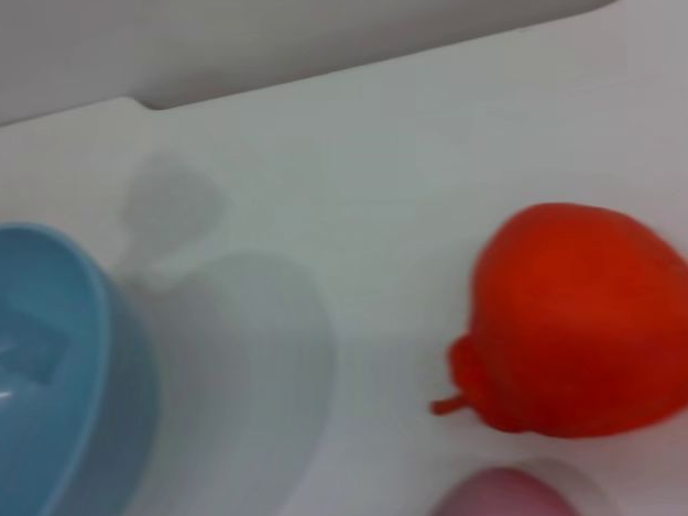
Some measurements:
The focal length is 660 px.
Q: For this image, determine the depth of pixel (375, 202). Report lengths in millimetres. Number only.
A: 384
Q: Need depth of pixel (424, 386) from the camera. Report lengths in millimetres. Number only.
A: 318
Q: Pixel (206, 258) or pixel (418, 325), which one's closer?
A: pixel (418, 325)
Q: distance camera pixel (623, 492)
Report lengths in millimetres. Number only.
A: 276
